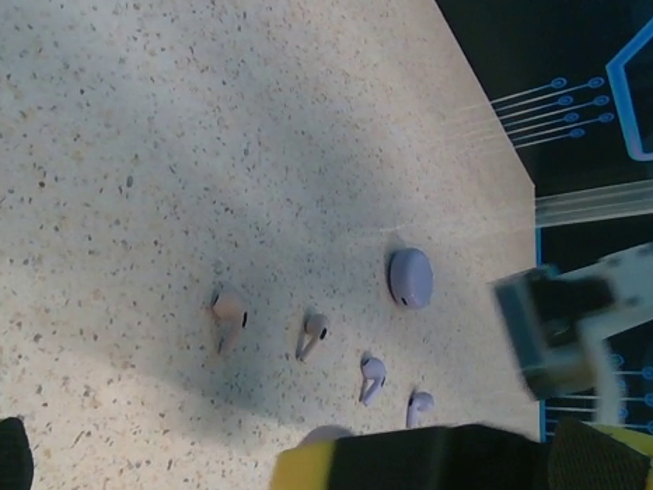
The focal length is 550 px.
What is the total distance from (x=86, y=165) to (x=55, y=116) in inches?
0.87

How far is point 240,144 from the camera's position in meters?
0.300

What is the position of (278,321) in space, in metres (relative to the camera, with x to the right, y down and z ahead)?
(-0.028, 0.043, 0.309)

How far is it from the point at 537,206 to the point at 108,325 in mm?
864

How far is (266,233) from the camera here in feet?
1.020

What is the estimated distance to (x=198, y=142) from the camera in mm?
272

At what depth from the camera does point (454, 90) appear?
634 mm

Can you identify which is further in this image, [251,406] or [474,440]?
[251,406]

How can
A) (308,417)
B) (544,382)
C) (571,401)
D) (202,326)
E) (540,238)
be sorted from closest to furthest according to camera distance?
(544,382) < (202,326) < (308,417) < (571,401) < (540,238)

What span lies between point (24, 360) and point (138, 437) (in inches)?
2.38

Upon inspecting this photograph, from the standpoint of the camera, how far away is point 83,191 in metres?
0.213

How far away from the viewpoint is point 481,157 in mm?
686

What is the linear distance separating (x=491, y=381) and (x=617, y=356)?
0.314 meters

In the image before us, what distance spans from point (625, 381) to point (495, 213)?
32.5 cm

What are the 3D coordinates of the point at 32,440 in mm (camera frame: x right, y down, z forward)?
(-103, 69, 183)

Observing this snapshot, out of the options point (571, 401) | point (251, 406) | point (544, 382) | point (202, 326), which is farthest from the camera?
point (571, 401)

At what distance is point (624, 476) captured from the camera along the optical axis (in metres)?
0.080

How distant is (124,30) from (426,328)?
1.131ft

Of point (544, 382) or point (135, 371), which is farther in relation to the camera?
point (135, 371)

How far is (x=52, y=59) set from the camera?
0.208 meters

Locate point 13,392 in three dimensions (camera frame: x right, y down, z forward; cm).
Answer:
(-10.8, 5.1, 17.9)

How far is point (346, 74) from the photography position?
1.369ft

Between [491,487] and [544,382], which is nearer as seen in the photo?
[491,487]
